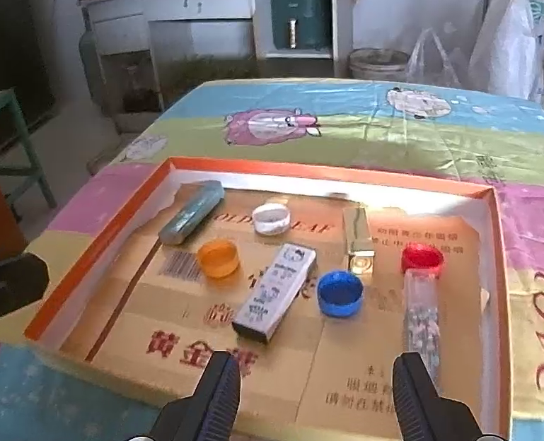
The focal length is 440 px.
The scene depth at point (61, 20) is 2.39 m.
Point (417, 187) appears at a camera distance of 0.35 m.
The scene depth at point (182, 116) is 0.59 m.
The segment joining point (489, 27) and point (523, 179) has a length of 1.19 m.
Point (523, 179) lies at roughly 0.39 m from the camera.
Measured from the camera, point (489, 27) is 1.27 m away.
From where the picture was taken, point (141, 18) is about 1.74 m away.
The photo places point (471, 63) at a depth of 1.43 m.
